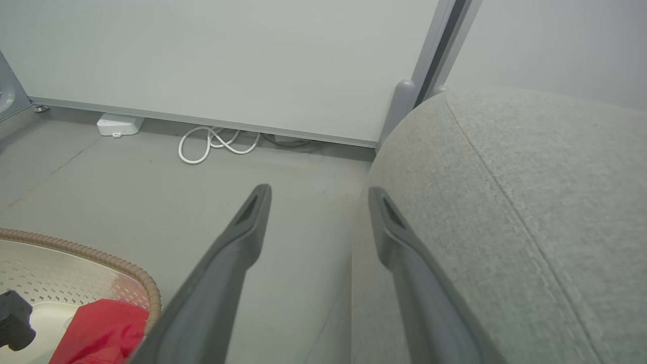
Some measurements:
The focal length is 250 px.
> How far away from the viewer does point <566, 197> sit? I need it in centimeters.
Approx. 12.0 cm
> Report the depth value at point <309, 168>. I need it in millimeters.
Approx. 653 mm
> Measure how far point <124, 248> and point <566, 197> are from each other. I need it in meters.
Approx. 0.583 m
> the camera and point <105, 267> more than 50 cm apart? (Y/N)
N
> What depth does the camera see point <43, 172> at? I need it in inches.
Approx. 20.9 in
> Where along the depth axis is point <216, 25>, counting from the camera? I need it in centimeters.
Approx. 47.9 cm
